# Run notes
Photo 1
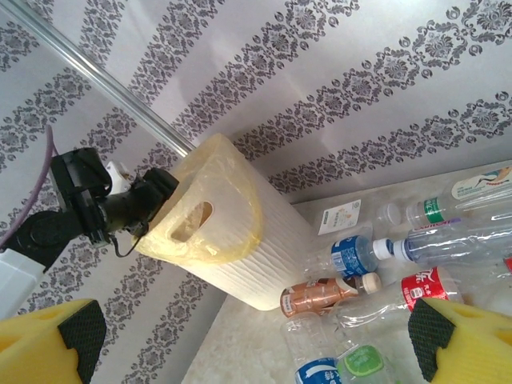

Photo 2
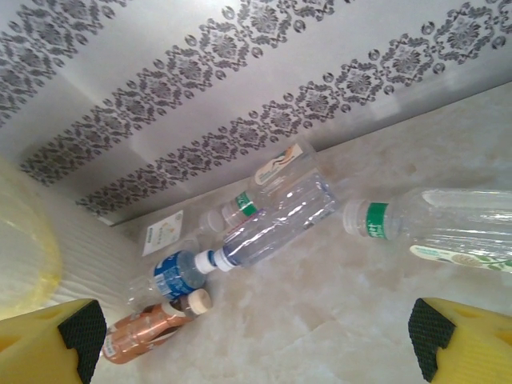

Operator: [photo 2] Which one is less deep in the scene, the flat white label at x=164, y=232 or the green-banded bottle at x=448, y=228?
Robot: green-banded bottle
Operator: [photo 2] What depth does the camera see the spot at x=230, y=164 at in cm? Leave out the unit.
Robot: 55.9
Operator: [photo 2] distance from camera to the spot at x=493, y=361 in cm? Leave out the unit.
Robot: 6.3
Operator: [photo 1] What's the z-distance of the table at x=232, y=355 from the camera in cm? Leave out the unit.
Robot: 64.2
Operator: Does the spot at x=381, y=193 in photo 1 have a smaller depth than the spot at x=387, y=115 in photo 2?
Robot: No
